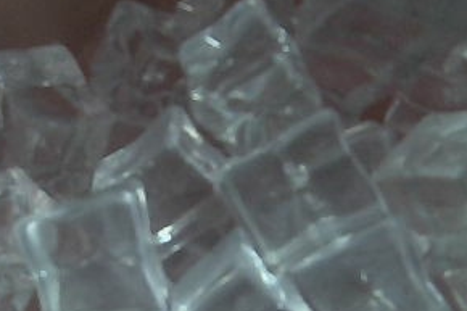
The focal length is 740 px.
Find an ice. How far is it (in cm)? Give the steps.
Position in the image: (252, 87)
Edges: (209, 27), (279, 133)
Span in pixels = sqrt((279 - 209)^2 + (133 - 27)^2) = 127 px
Real span ≈ 2.3 cm
Depth = focal length * real span / span in pixels = 740 * 2.3 / 127 = 13.4 cm
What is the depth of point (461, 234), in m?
0.139
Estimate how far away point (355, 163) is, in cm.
13.7
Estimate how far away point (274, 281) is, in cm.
14.3
